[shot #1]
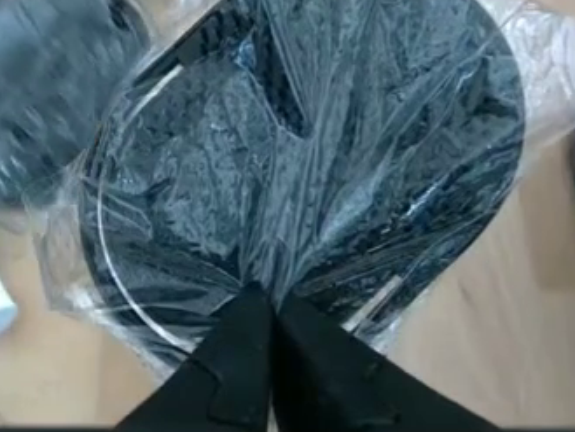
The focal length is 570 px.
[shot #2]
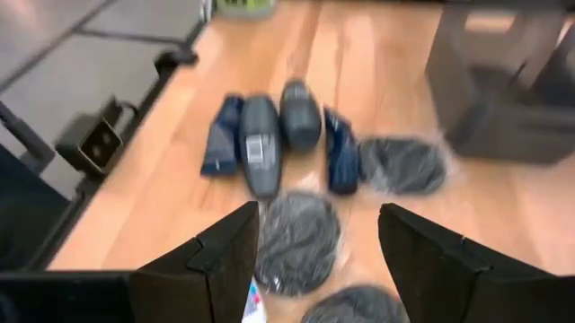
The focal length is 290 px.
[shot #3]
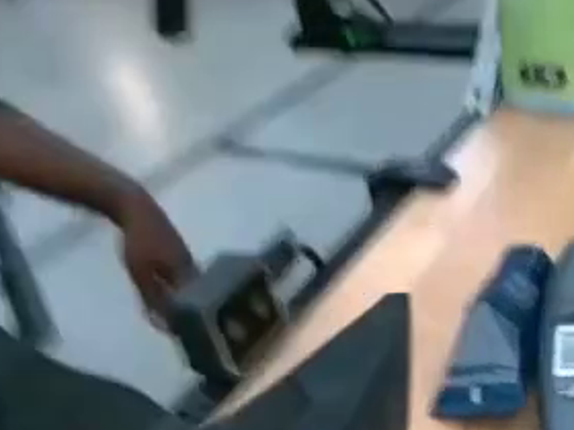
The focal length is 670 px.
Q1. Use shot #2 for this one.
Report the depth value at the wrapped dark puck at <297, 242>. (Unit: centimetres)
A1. 24.8

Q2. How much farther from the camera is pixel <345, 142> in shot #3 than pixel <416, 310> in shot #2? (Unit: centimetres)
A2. 231.1

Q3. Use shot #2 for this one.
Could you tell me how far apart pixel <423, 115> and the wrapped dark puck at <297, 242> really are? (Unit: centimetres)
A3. 22.8

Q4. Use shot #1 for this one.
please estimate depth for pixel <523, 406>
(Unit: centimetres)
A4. 18.1

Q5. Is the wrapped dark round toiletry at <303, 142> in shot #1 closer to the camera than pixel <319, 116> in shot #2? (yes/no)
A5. yes

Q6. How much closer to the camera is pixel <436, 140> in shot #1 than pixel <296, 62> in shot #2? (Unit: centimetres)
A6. 30.4

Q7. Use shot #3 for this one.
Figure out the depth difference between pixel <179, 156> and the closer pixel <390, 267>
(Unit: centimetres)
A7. 212.9

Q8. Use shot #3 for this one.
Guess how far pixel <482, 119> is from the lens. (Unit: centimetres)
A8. 52.5

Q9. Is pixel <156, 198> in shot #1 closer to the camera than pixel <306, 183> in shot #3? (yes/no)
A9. yes

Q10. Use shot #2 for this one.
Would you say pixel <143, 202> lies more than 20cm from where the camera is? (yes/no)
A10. yes

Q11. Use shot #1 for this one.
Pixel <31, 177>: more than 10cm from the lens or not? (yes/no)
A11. yes

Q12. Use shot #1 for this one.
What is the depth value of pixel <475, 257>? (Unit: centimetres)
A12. 19.6

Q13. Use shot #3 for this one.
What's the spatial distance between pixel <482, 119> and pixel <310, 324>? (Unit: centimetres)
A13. 26.2

